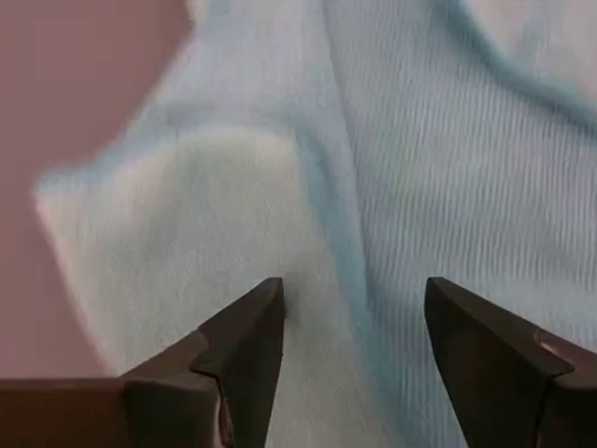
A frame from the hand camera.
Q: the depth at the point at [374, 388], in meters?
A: The distance from the camera to the point at [374, 388] is 0.118 meters.
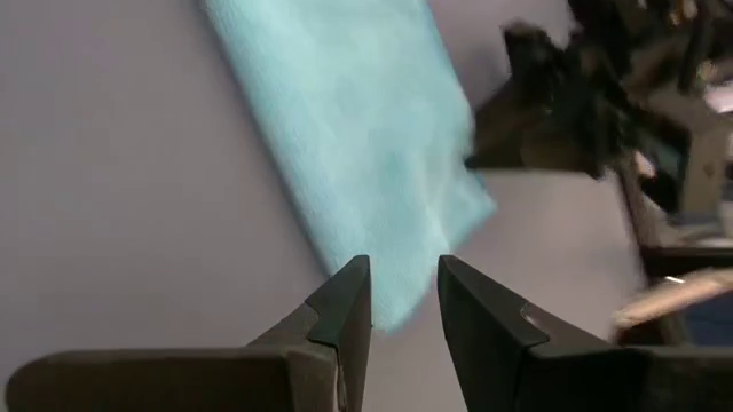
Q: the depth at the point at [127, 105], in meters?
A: The distance from the camera to the point at [127, 105] is 0.133 meters.
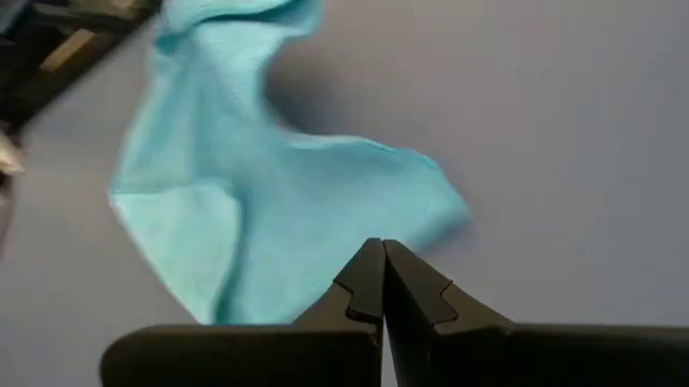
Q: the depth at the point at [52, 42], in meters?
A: The distance from the camera to the point at [52, 42] is 0.487 meters.
